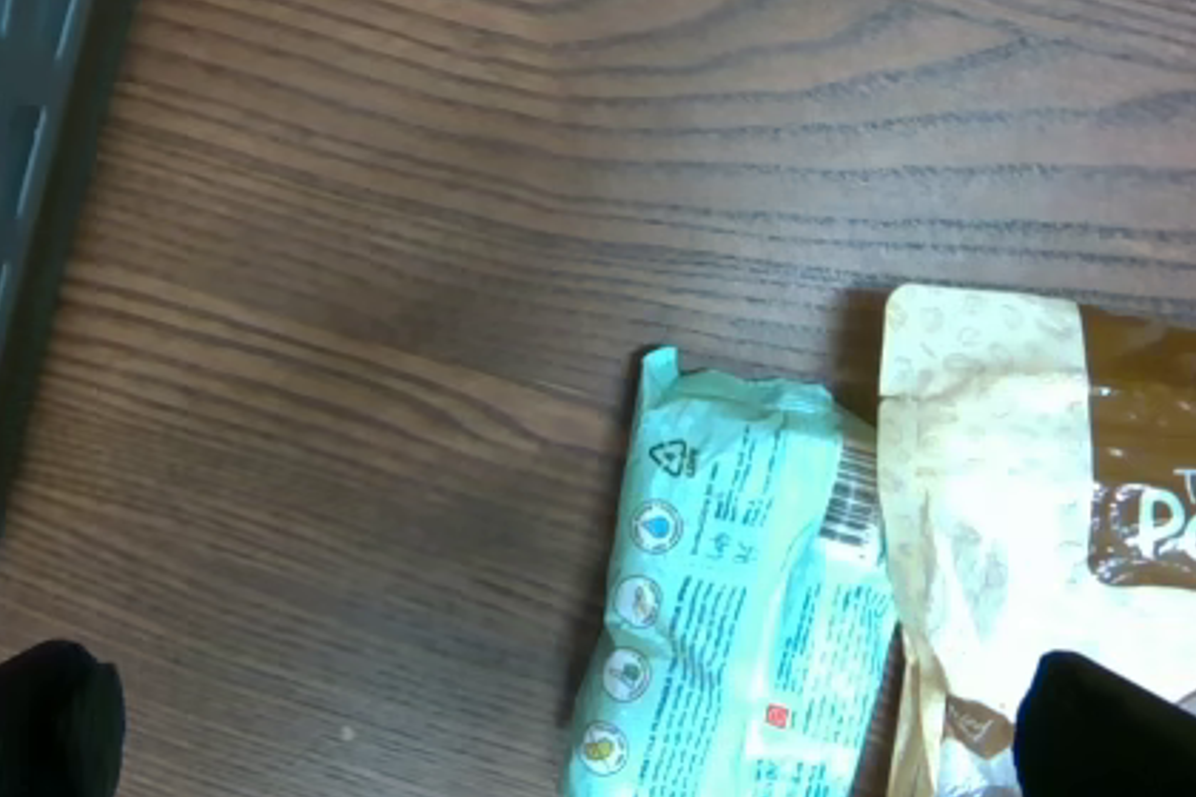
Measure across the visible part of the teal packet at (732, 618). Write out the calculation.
Physical size ~ 7.1 cm
Edge pixels: (607, 594), (890, 649)
Size in pixels = sqrt((890 - 607)**2 + (649 - 594)**2) = 288 px
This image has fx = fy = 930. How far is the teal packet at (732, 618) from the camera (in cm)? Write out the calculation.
Depth = focal length * physical size / size in pixels = 930 * 7.1 / 288 = 22.9 cm
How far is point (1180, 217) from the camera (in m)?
0.23
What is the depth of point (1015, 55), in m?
0.23
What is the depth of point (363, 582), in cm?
25.9
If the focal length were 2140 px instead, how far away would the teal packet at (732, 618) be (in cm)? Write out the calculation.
Depth = focal length * physical size / size in pixels = 2140 * 7.1 / 288 = 52.8 cm
